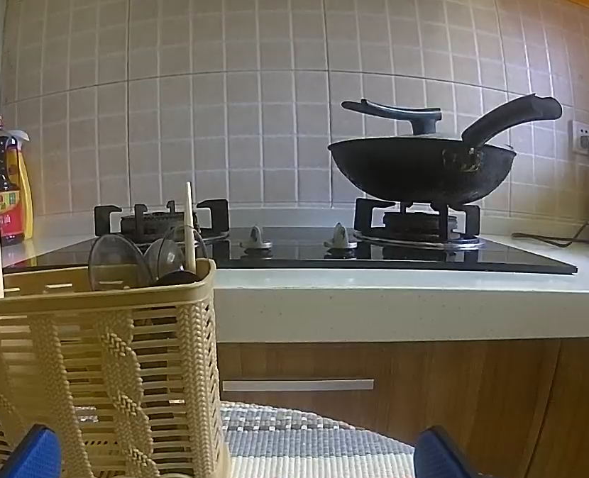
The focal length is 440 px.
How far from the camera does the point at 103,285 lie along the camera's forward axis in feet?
0.911

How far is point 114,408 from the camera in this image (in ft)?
0.720

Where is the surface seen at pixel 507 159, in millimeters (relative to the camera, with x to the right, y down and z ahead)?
(327, -131, 609)

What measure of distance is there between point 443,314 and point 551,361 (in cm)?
16.8

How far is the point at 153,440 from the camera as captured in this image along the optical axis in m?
0.229

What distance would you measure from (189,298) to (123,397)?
0.231ft

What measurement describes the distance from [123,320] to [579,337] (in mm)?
445

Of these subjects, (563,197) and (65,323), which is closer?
(65,323)

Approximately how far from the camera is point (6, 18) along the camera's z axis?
86.1 centimetres

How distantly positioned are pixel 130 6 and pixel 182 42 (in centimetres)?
17.4

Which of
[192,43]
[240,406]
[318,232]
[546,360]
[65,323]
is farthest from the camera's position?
[192,43]

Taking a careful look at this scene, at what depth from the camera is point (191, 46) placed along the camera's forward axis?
91.1 cm

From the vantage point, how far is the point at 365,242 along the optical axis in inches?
24.47

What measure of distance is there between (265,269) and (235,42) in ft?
2.209

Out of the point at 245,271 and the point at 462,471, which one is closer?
the point at 462,471

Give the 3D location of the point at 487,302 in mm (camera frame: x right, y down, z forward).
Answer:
(182, 53, 380)

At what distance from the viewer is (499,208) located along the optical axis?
0.991 m

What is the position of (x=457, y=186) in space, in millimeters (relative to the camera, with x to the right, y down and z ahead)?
(234, -82, 597)

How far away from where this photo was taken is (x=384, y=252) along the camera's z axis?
1.825 ft

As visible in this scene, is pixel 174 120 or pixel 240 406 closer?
pixel 240 406

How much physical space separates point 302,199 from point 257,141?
6.37 inches

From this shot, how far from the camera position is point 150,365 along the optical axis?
0.221 meters

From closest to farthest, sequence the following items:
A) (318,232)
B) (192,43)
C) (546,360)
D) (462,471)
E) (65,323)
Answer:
(462,471), (65,323), (546,360), (318,232), (192,43)
